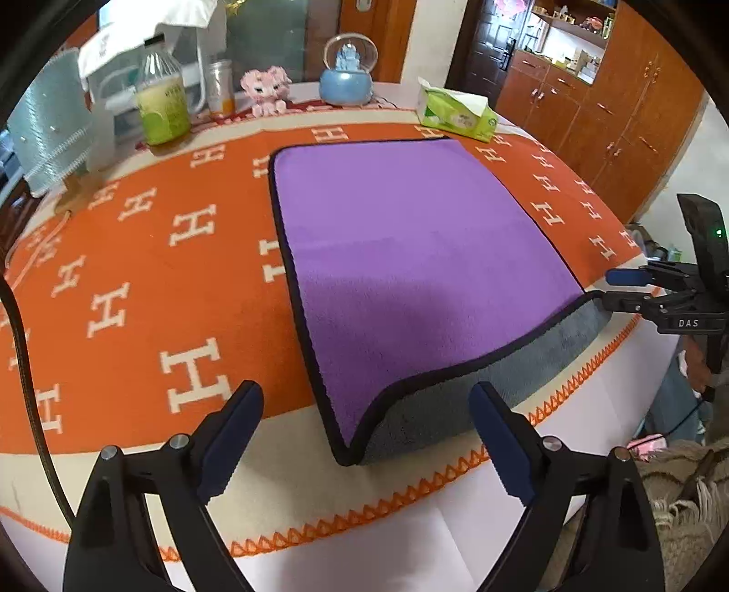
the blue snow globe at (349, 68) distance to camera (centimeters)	37.3
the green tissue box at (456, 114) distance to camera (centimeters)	37.2
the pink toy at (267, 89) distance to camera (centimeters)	35.0
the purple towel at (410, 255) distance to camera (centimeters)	22.9
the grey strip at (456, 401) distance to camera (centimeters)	15.5
